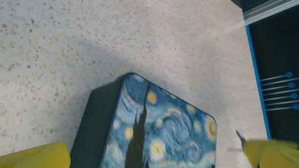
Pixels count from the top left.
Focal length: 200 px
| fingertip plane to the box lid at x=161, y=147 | 9 cm |
